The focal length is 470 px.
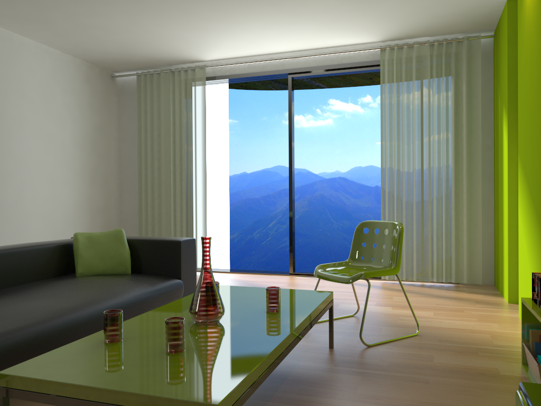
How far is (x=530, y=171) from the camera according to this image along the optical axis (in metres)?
3.17

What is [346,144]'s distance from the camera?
1158 cm

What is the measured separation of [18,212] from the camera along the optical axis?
4.82 m

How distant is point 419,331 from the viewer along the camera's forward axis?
3.16 metres

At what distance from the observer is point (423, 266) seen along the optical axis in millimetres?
5031

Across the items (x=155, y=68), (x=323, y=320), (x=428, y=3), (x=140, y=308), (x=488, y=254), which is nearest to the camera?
(x=140, y=308)

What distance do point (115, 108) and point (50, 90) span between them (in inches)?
45.1

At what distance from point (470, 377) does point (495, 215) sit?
2863 millimetres

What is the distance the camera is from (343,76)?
11.6m

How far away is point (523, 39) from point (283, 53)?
2785 millimetres

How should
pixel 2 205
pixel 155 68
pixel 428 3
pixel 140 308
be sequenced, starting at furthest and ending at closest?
pixel 155 68 → pixel 2 205 → pixel 428 3 → pixel 140 308

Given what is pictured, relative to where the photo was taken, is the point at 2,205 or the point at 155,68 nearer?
the point at 2,205

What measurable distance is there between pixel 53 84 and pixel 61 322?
3.82m

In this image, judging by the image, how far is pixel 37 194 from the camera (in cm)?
505

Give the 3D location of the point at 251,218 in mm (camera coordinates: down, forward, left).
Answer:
(393, 11812, 473)

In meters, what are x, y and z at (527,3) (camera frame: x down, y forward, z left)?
(-1.38, 3.24, -1.78)

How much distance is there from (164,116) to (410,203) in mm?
3223

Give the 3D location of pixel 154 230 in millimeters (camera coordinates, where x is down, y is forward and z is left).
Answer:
(355, 6120, 1522)

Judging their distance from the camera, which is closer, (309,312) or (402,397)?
(402,397)

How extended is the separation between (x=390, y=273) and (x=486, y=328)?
86 centimetres

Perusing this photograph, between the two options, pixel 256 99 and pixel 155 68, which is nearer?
pixel 155 68

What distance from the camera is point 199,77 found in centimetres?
585

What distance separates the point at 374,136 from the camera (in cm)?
1139
